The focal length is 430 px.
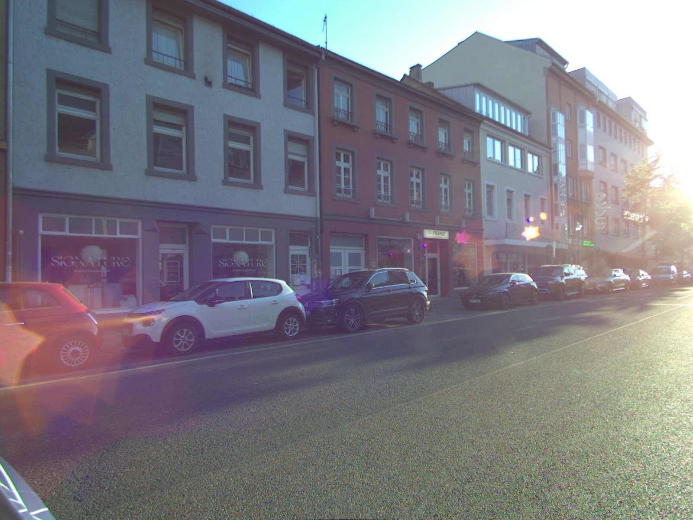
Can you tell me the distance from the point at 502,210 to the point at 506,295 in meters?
10.5

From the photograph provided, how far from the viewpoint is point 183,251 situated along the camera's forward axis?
13353mm

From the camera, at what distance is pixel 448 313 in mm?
17133

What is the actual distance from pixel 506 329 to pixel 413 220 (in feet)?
33.3

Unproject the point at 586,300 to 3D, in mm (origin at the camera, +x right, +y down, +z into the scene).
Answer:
(11616, 1905, 20931)

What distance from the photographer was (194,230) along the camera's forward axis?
1315 centimetres

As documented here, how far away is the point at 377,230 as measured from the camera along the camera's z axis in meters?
18.5

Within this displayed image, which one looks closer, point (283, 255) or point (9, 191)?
point (9, 191)

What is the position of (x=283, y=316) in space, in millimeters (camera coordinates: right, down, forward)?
(-1436, 1256, 9900)

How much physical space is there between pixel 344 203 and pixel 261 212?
394cm

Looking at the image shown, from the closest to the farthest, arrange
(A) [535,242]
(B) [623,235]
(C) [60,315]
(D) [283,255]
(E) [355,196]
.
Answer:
(C) [60,315], (D) [283,255], (E) [355,196], (A) [535,242], (B) [623,235]

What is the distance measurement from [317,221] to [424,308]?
5450 mm

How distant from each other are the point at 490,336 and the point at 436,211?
12.6 m

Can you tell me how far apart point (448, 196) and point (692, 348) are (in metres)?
15.6

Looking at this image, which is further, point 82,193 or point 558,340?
point 82,193

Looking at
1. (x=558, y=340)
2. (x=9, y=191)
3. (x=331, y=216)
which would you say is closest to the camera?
(x=558, y=340)

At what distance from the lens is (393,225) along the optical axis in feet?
63.1

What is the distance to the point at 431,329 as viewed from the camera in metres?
11.6

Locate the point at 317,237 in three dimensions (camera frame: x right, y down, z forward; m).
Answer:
(-0.87, -0.65, 13.04)

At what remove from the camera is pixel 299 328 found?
10083 mm

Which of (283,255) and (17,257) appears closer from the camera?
(17,257)

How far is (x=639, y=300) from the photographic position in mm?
19076

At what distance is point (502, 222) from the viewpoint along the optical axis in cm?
2617
